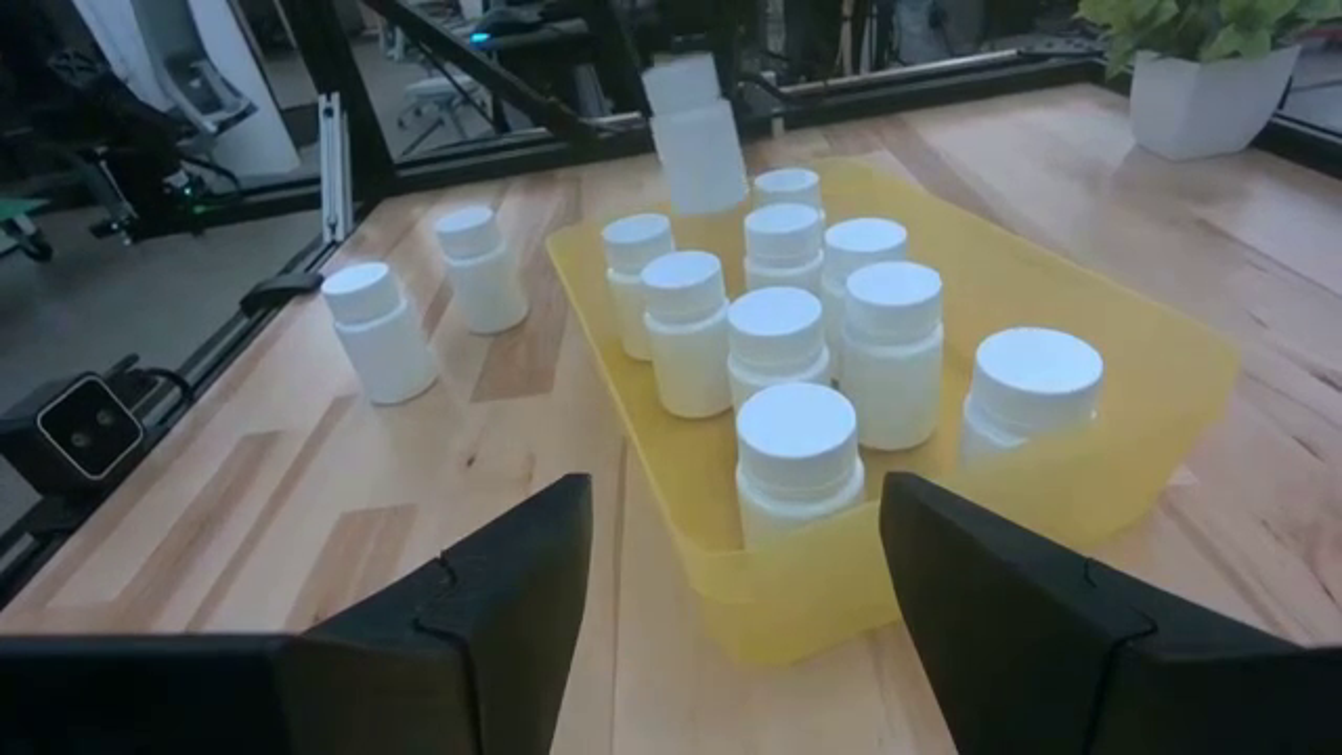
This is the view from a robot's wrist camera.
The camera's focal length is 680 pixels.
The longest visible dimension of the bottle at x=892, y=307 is 3 inches.
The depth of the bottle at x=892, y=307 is 10 inches.
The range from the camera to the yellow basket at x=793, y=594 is 8 inches.
